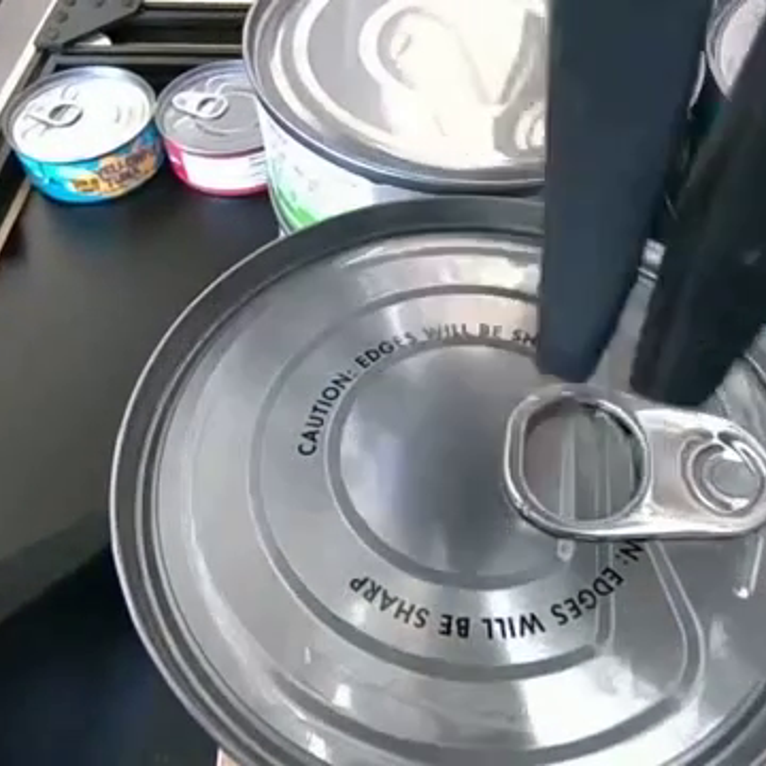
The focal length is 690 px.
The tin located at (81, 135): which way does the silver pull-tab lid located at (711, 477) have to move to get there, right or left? left
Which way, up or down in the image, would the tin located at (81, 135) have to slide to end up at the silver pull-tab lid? down
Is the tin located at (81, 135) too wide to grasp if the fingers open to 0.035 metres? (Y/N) Y
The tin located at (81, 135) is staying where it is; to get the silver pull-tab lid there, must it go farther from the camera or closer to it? farther
